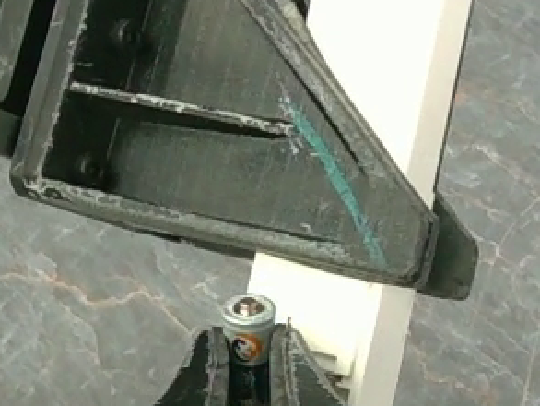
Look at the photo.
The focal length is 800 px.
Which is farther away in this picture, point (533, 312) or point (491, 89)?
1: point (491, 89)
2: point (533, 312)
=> 1
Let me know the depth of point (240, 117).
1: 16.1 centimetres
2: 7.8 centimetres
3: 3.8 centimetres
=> 1
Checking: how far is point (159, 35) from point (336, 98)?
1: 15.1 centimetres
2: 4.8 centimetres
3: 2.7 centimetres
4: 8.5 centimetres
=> 2
